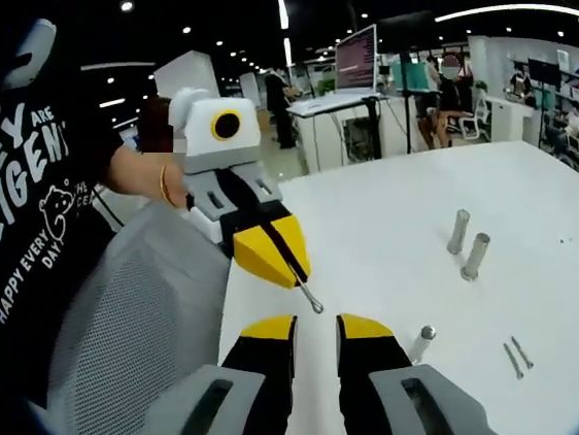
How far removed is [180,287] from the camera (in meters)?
0.305

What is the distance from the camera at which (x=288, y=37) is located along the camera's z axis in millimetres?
3701

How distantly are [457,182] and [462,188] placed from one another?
26mm

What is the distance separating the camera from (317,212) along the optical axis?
0.418 m

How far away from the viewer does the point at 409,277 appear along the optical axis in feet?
0.790

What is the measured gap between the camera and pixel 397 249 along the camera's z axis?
0.286 meters

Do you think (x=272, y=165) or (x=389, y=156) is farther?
(x=272, y=165)

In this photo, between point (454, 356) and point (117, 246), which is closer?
point (454, 356)

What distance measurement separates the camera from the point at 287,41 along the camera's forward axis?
378.0 cm

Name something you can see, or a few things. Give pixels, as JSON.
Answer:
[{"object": "thin cotter pin", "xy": [305, 290]}]

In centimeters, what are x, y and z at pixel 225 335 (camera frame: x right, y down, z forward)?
(-8.4, 14.8, 24.0)

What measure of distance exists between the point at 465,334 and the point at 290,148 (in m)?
3.678

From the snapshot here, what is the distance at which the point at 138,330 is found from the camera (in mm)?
199

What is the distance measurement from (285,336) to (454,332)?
202mm

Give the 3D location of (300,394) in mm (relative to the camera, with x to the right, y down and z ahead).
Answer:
(7, 172, 161)

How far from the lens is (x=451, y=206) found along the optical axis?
322 millimetres

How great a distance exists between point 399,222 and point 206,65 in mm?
4605

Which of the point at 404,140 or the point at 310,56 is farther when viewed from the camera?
the point at 310,56
